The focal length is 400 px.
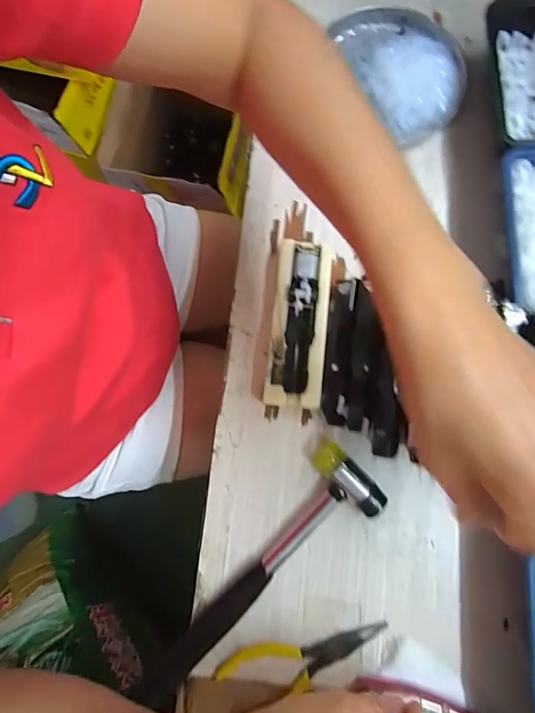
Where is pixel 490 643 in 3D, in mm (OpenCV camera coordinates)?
(174, 217, 315)

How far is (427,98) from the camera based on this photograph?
34.4 centimetres

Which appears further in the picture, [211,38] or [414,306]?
[211,38]

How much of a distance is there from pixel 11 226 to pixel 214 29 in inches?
5.55

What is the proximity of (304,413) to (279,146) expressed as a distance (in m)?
0.208

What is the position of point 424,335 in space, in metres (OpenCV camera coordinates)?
(0.063, -0.010, 0.154)

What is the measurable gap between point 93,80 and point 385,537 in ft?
2.883

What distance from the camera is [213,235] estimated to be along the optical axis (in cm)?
52.8

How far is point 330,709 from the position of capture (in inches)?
9.55

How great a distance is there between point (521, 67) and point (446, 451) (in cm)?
37.9

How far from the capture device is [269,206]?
0.360 metres

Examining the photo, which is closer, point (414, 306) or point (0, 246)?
point (414, 306)

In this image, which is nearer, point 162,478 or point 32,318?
point 32,318

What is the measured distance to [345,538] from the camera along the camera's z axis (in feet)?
1.061

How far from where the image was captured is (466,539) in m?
0.337

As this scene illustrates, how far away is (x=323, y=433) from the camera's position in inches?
13.44

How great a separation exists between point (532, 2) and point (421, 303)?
352 mm

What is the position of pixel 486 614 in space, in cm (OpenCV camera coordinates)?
(17.4, 19.9, 31.9)

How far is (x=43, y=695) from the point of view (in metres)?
0.282

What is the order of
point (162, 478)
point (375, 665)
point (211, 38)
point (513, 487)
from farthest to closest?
point (162, 478)
point (375, 665)
point (211, 38)
point (513, 487)

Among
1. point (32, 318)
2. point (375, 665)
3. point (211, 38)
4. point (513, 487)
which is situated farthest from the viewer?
point (375, 665)

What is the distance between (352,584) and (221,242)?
40.7 cm

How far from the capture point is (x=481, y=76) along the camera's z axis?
33.8 cm
